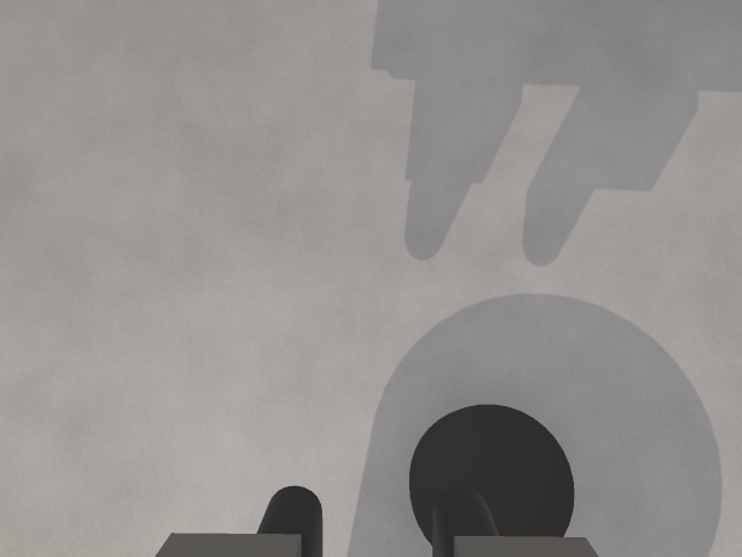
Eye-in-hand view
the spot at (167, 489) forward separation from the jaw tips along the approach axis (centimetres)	6.8
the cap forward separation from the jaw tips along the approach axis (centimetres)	4.5
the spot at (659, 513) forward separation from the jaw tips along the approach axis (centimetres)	6.0
